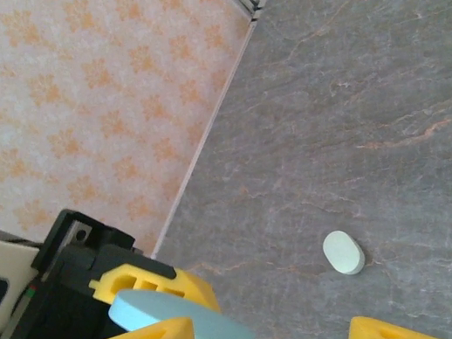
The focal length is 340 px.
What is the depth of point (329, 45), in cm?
58.9
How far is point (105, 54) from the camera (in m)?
0.636
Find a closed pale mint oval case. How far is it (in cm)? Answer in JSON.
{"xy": [344, 252], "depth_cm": 43.1}
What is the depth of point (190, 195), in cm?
70.6
